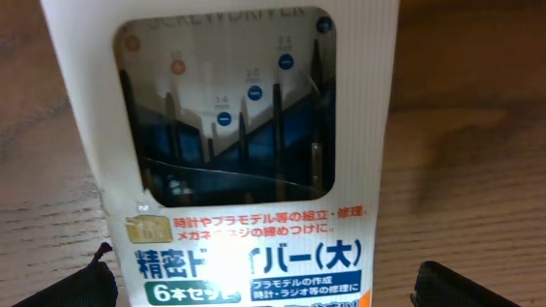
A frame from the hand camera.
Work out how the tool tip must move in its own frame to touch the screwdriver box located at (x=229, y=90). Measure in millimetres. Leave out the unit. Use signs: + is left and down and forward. (8, -58, 6)
